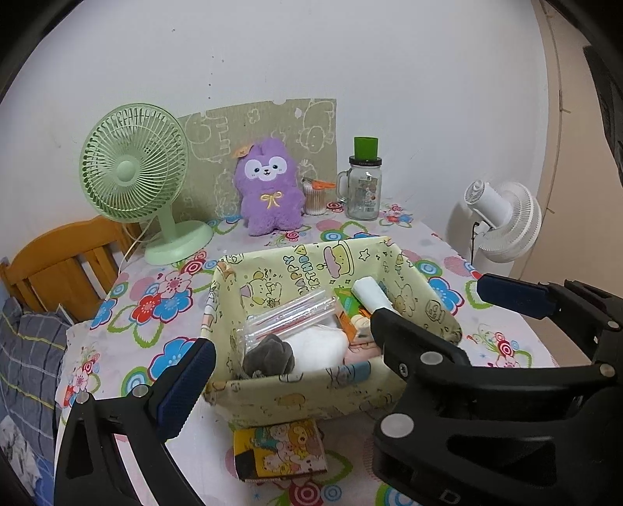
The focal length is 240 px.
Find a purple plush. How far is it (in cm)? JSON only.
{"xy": [269, 191], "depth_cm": 46.2}
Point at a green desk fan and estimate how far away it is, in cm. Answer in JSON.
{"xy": [132, 171], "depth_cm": 27.3}
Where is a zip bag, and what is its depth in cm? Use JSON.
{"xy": [292, 311], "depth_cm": 23.0}
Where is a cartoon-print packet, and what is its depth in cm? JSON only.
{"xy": [278, 450], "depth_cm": 15.4}
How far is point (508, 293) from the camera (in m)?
0.109
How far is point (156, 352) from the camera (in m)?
0.257
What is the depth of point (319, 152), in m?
0.554
